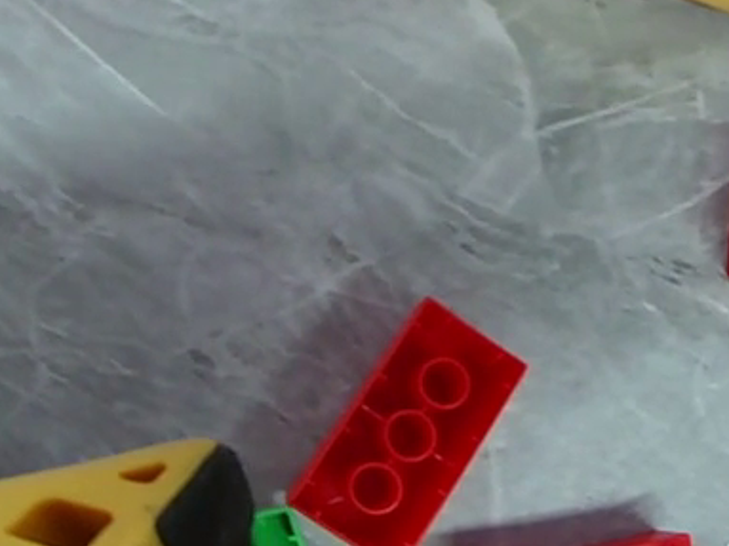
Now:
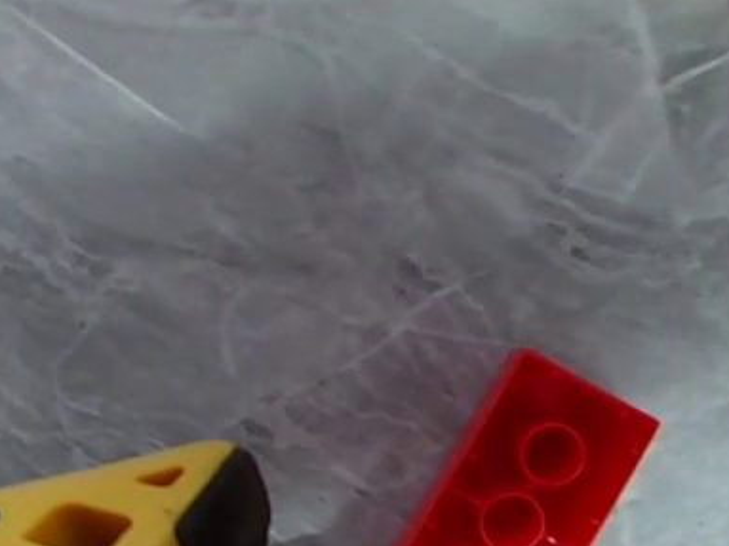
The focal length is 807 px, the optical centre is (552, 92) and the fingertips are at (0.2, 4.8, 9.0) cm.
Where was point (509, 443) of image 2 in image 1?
[410, 371]
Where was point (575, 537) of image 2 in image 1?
[458, 455]
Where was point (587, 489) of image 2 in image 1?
[469, 414]
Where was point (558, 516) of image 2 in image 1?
[446, 435]
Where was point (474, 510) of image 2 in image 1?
[380, 424]
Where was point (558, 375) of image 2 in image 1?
[452, 321]
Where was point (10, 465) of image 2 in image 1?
out of view
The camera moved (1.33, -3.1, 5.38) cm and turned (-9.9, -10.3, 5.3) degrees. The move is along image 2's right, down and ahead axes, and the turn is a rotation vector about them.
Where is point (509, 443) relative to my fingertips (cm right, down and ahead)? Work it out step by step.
Same point in image 1: (410, 371)
Lens distortion: small
With the camera's turn undone = (410, 371) rotated by (9.9, 10.3, -5.3) degrees = (578, 224)
Parallax in y = 224 − 443 = -219 px
Pixels from centre = 224 − 92 = 132 px
Depth = (focal length × move down − pixels from centre × move ahead) / parallax = (807 × (-3.1) − 132 × 5.38) / (-219) = (-2501.7 − 710.16) / (-219) = -3211.86 / (-219) = 14.7 cm
Right of the camera ≈ -0.8 cm
Down from the camera ≈ 6.9 cm
From the fingertips = (right, down, depth) − fingertips = (-0.8, 6.9, 14.7) − (0.2, 4.8, 9.0) = (-1.0, 2.1, 5.7) cm
Between the fingers? no
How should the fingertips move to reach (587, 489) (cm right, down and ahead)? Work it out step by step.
Same point in image 1: (469, 414)
Lens distortion: small
With the camera's turn undone = (469, 414) rotated by (9.9, 10.3, -5.3) degrees = (638, 261)
Parallax in y = 261 − 489 = -228 px
Pixels from centre = 261 − 92 = 169 px
Depth = (focal length × move down − pixels from centre × move ahead) / parallax = (807 × (-3.1) − 169 × 5.38) / (-228) = (-2501.7 − 909.22) / (-228) = -3410.92 / (-228) = 15.0 cm
Right of the camera ≈ 0.7 cm
Down from the camera ≈ 8.2 cm
From the fingertips = (right, down, depth) − fingertips = (0.7, 8.2, 15.0) − (0.2, 4.8, 9.0) = (0.5, 3.4, 6.0) cm
Between the fingers? no
